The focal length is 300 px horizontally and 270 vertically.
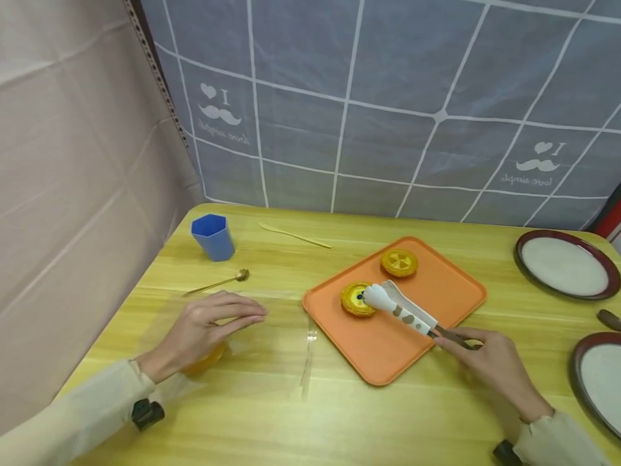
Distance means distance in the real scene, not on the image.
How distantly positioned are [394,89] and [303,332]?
458 mm

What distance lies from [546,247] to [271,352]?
601 millimetres

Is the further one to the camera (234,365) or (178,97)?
(178,97)

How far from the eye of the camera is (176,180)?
83.4 cm

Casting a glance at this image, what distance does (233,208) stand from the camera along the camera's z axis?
0.76m

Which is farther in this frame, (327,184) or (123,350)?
(327,184)

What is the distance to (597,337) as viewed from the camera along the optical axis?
17.82 inches

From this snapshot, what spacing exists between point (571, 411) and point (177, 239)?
77.1 centimetres

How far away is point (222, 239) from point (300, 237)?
0.522ft

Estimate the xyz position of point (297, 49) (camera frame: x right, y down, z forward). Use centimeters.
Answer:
(-1.8, -30.1, 45.2)

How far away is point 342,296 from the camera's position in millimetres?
526

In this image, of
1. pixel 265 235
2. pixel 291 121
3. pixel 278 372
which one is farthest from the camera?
pixel 265 235

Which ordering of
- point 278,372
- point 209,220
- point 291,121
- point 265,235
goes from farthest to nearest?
point 265,235 → point 209,220 → point 291,121 → point 278,372

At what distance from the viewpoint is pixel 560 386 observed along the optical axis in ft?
1.41

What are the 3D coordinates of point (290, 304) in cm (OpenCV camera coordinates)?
(-3.4, 14.4, 55.6)

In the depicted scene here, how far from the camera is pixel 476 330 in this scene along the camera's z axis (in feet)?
1.33

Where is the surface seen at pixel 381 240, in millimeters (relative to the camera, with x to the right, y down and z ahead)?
(156, 18, 648)

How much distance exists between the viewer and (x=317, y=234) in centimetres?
67.9

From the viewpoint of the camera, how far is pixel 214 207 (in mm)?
749

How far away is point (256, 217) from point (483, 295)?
0.52 metres

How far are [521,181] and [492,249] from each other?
16.9cm

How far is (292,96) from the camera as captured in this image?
1.658 ft
